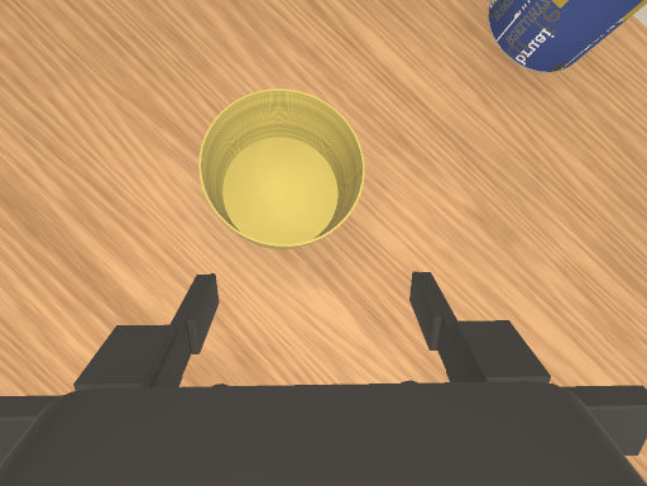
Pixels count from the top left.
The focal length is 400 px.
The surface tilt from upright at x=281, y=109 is 7°.
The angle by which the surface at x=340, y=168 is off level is 82°.
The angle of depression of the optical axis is 78°.
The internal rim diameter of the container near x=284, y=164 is 7.8 centimetres.
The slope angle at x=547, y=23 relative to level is 90°.
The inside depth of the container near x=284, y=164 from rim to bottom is 4.3 centimetres.
